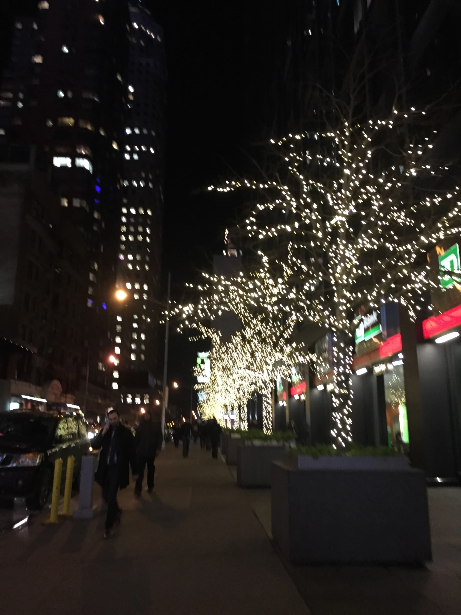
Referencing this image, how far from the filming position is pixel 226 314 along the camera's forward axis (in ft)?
53.9

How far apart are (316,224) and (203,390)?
2271 inches

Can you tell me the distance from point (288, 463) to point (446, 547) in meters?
2.31

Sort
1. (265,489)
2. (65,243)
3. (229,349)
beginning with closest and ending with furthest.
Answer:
(265,489) < (229,349) < (65,243)

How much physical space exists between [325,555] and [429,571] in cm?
111

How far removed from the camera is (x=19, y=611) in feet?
14.8

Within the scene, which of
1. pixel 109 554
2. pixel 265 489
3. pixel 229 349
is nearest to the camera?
pixel 109 554

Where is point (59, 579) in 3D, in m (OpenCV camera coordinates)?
(-1.77, 2.80, 5.37)

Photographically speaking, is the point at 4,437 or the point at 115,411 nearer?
the point at 115,411

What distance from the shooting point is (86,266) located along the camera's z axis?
74125 millimetres

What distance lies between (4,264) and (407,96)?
40429 millimetres

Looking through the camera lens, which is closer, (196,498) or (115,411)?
(115,411)

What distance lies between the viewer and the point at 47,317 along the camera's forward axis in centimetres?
5591

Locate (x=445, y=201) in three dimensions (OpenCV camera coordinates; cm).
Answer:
(493, -243, 1192)

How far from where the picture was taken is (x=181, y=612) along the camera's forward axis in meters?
4.49

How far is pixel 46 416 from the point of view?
1116cm

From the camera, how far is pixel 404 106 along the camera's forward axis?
445 inches

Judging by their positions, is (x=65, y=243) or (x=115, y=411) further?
(x=65, y=243)

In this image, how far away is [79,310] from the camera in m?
69.7

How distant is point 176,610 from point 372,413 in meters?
14.3

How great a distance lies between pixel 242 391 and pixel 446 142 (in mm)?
19448

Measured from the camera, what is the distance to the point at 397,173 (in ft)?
45.4

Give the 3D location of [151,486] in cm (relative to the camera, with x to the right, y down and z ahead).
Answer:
(-184, 416, 1209)
